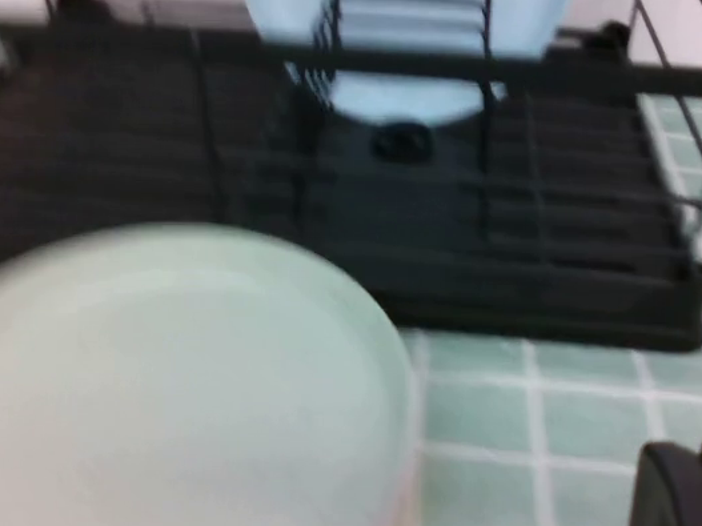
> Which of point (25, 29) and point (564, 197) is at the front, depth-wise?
point (25, 29)
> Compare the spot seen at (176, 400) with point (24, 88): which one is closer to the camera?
the spot seen at (176, 400)
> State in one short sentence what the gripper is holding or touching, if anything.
It can't be clearly seen, but the gripper may be holding the pale round dish in the foreground.
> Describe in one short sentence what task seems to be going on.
Dishes seem to be being placed in or taken from a black dish rack.
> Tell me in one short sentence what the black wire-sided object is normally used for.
It is normally used for holding washed dishes while they drain and dry.
